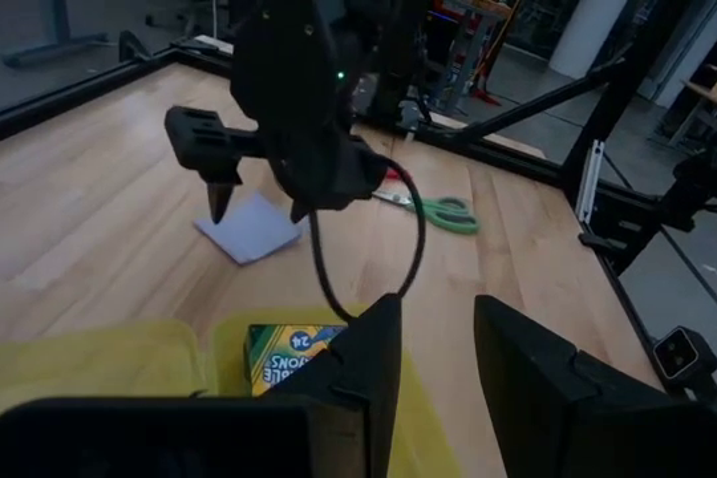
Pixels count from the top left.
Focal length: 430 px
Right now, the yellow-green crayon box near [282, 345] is 0.215 metres from the gripper tips.
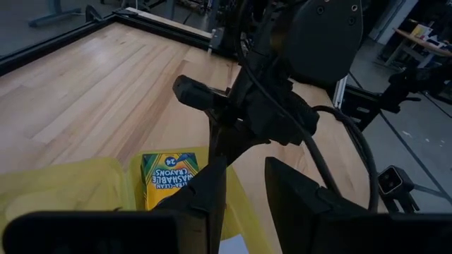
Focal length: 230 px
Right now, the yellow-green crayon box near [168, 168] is 0.208 metres from the gripper tips.
